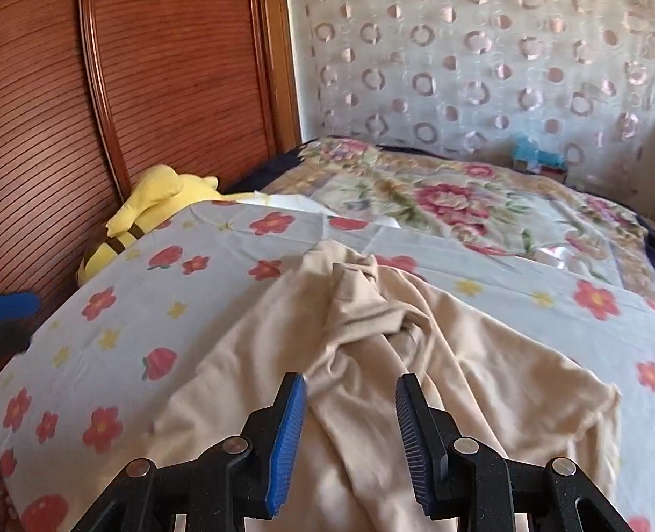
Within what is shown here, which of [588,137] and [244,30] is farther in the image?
[588,137]

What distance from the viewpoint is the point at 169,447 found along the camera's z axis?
6.95 inches

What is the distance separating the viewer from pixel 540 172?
1.387 meters

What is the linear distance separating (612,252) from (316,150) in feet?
3.712

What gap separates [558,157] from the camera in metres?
1.413

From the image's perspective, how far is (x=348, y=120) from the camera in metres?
2.031

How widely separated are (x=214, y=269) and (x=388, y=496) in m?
0.274

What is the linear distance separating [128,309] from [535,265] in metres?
0.414

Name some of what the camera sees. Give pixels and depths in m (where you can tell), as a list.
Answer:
- flower-print bed sheet [100, 311]: 0.303 m
- yellow plush toy [154, 203]: 0.594 m
- crumpled beige garment [380, 365]: 0.178 m
- wooden wardrobe [30, 95]

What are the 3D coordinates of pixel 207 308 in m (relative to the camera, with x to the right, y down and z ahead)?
(-0.108, 0.036, 0.284)

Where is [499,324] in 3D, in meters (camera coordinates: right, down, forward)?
(0.128, 0.042, 0.220)

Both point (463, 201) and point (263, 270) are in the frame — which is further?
point (463, 201)

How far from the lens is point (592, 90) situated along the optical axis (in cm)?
114.9

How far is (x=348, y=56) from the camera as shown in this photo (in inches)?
69.51

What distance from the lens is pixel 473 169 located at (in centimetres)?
116.8

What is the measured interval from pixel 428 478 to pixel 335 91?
2235mm

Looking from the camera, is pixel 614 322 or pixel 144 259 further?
pixel 144 259

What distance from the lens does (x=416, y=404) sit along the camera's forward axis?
86 mm
